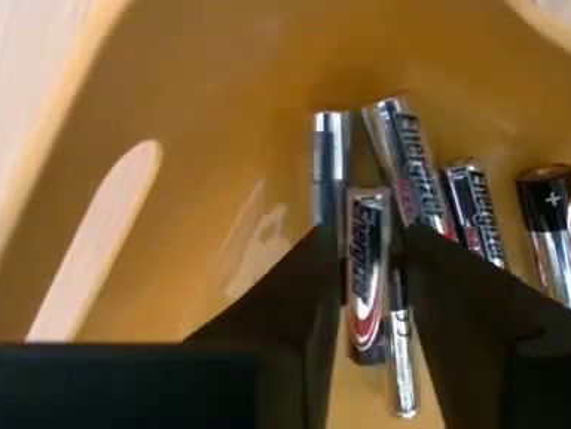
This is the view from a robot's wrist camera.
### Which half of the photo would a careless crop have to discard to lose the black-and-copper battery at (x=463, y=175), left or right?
right

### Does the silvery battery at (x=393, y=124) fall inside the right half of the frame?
yes

